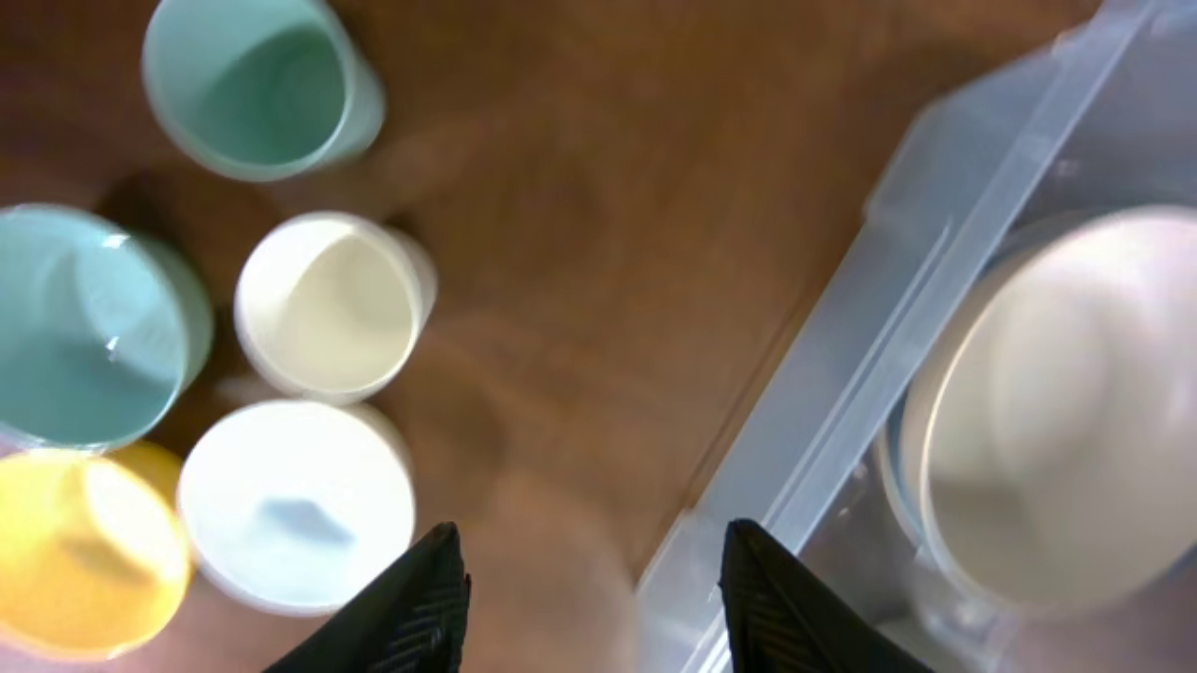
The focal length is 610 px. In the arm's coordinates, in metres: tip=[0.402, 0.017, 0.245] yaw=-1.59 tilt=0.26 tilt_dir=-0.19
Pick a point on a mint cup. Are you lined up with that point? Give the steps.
Mint cup: pixel (264, 90)
Spot straight below the gripper: (576, 307)
Error right in the image ≈ -0.157 m
Error up in the image ≈ 0.111 m
Image right, in the arm's axes = (cos(yaw), sin(yaw)) = (cos(-1.59), sin(-1.59)) = (-0.019, -1.000)
Image up, in the arm's axes = (-sin(yaw), cos(yaw)) = (1.000, -0.019)
Move = error right × image right + error up × image up = -0.157 × (-0.019, -1.000) + 0.111 × (1.000, -0.019) = (0.114, 0.155) m
New position = tip + move = (0.402, 0.017) + (0.114, 0.155) = (0.516, 0.172) m
Length of the move = √(0.114² + 0.155²) = 0.192 m
Lined up (within 0.02 m)? 0.192 ≥ 0.02, so no
